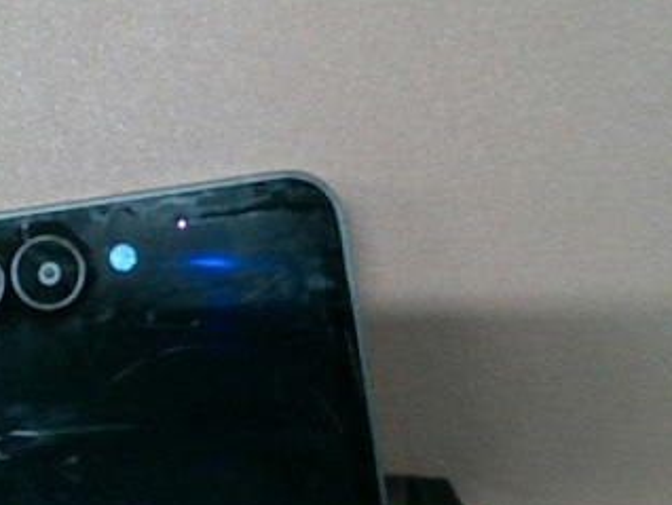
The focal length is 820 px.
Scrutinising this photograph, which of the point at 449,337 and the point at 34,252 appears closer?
the point at 34,252

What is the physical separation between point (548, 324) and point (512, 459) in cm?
2.5

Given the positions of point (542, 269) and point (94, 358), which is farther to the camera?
point (542, 269)

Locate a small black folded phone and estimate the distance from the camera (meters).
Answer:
[159,408], 0.131 meters

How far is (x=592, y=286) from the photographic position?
15.4 cm

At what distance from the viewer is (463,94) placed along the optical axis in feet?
0.493

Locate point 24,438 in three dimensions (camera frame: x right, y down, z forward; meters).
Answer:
(-0.050, 0.030, 0.129)

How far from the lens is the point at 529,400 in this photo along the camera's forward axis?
0.505 feet

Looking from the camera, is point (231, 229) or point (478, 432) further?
point (478, 432)

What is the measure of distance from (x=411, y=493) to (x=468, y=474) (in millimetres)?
12

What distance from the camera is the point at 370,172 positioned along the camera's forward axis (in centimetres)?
14.9

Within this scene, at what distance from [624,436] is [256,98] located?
0.090 m

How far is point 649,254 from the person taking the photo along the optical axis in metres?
0.155

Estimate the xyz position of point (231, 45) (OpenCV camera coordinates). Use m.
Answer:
(-0.019, -0.038, 0.146)

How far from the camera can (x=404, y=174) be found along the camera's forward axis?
15.0 cm

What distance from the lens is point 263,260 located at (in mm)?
133

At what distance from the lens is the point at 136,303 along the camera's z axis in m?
0.130

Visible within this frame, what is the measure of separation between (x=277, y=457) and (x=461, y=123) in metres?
0.067
